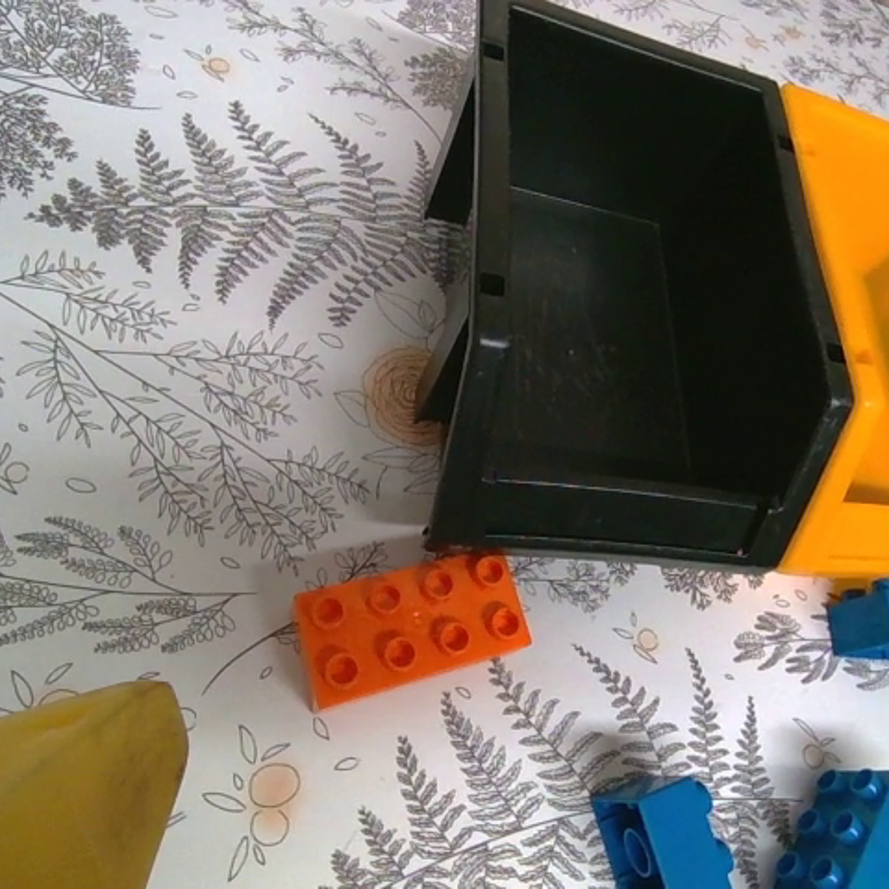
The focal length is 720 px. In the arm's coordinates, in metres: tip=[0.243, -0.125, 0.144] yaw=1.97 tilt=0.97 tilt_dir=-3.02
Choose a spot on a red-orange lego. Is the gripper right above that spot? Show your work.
Red-orange lego: at (386, 630)
Spot straight below the gripper: (367, 763)
Error right in the image ≈ -0.001 m
Error up in the image ≈ 0.033 m
Image right, in the arm's axes = (cos(yaw), sin(yaw)) = (cos(1.97), sin(1.97)) = (-0.389, 0.921)
Image up, in the arm's axes = (-sin(yaw), cos(yaw)) = (-0.921, -0.389)
Move = error right * image right + error up * image up = -0.001 * (-0.389, 0.921) + 0.033 * (-0.921, -0.389) = (-0.030, -0.014) m
New position = tip + move = (0.243, -0.125) + (-0.030, -0.014) = (0.213, -0.139) m
Distance to move = sqrt((-0.030)^2 + (-0.014)^2) = 0.033 m
Lined up (within 0.02 m)? 0.033 >= 0.02, so no
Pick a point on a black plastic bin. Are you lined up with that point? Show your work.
Black plastic bin: at (638, 384)
Spot straight below the gripper: (367, 763)
Error right in the image ≈ 0.094 m
Error up in the image ≈ 0.141 m
Image right, in the arm's axes = (cos(yaw), sin(yaw)) = (cos(1.97), sin(1.97)) = (-0.389, 0.921)
Image up, in the arm's axes = (-sin(yaw), cos(yaw)) = (-0.921, -0.389)
Move = error right * image right + error up * image up = 0.094 * (-0.389, 0.921) + 0.141 * (-0.921, -0.389) = (-0.166, 0.032) m
New position = tip + move = (0.243, -0.125) + (-0.166, 0.032) = (0.077, -0.093) m
Distance to move = sqrt((-0.166)^2 + 0.032^2) = 0.169 m
Lined up (within 0.02 m)? 0.169 >= 0.02, so no
